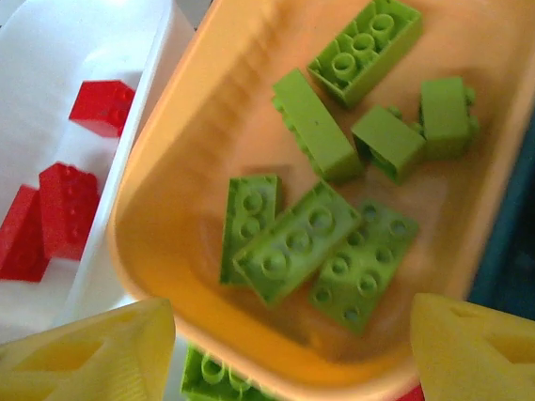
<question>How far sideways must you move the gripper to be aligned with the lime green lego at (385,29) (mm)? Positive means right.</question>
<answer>+59</answer>
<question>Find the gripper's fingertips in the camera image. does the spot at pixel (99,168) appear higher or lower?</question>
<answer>higher</answer>
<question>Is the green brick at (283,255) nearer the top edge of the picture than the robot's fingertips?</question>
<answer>yes</answer>
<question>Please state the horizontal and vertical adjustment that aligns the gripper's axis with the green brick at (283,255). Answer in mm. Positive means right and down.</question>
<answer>(-2, +46)</answer>
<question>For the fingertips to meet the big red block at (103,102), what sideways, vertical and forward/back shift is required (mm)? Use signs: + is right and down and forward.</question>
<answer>(-126, -6, +184)</answer>
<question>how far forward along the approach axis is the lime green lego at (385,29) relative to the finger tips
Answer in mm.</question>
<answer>169</answer>
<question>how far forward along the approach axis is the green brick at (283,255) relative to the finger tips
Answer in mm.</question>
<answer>83</answer>
